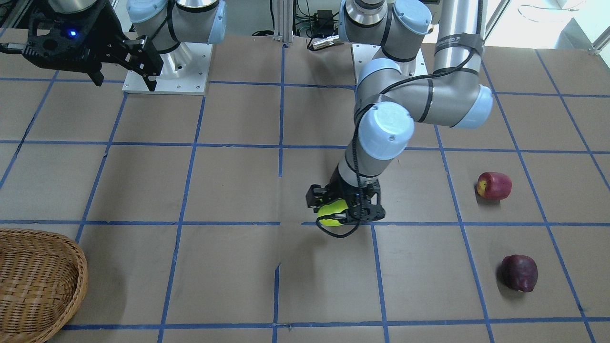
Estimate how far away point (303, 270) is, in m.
0.796
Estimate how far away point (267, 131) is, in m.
0.993
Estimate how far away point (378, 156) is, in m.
0.500
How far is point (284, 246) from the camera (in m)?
0.825
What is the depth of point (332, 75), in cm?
111.2
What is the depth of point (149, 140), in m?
0.956
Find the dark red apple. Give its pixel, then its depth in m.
(520, 272), 0.750 m
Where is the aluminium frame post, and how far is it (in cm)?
(282, 9), 109.0 cm
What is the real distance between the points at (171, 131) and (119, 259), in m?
0.385
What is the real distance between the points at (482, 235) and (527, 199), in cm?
18.6
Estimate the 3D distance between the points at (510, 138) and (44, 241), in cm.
128.1
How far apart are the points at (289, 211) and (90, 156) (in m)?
0.575
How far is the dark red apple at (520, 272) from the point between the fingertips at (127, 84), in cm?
89.9
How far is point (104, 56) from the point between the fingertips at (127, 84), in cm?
9.0
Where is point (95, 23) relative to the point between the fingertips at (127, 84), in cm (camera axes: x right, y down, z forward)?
3.8, -4.0, -14.7
